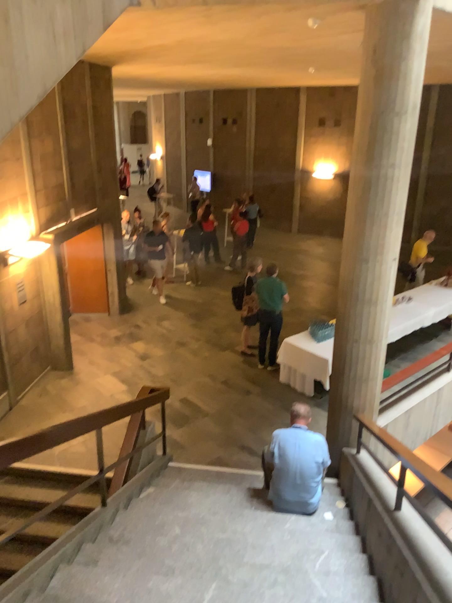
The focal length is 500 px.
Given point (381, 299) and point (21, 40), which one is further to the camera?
point (381, 299)

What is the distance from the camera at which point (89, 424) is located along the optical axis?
3332 mm

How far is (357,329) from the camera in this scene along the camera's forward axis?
496 centimetres

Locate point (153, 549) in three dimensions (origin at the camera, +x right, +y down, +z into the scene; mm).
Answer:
(-506, 1783, 3512)

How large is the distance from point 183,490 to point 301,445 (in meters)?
1.29

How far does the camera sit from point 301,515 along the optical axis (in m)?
4.39

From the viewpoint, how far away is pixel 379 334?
4895 mm

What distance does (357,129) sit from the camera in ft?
14.4

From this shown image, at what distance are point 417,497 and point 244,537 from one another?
5.73ft

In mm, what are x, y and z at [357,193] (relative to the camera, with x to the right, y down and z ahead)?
(1215, -930, 4574)

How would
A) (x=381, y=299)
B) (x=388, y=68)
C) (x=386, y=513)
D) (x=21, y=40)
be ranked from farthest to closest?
(x=381, y=299) > (x=388, y=68) > (x=386, y=513) > (x=21, y=40)

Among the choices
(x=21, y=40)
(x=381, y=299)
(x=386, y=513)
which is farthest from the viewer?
(x=381, y=299)

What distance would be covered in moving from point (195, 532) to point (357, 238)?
2.91 m

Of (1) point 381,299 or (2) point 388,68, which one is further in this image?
(1) point 381,299

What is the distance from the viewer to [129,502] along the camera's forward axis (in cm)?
443

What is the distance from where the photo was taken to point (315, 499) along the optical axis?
14.6 feet

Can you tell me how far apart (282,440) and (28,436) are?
7.53 ft

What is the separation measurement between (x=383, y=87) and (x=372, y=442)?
2.97 metres

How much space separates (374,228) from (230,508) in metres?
2.86

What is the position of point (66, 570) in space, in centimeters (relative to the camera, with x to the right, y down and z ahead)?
(-98, 170, 309)

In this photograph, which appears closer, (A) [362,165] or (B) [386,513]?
(B) [386,513]

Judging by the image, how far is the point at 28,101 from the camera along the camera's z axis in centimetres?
292

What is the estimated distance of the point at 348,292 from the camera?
491 centimetres
